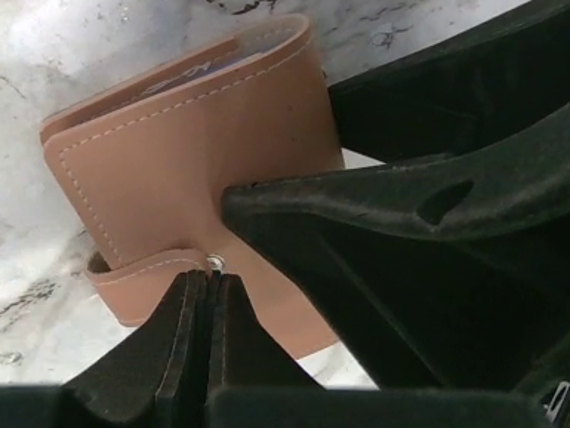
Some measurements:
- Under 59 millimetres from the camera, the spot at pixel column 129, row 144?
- No.
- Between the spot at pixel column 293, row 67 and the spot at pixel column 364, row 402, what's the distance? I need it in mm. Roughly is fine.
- 117 millimetres.
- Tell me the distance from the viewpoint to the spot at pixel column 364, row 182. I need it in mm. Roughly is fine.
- 107 millimetres.
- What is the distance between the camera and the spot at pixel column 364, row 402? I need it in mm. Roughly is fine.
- 34 millimetres.
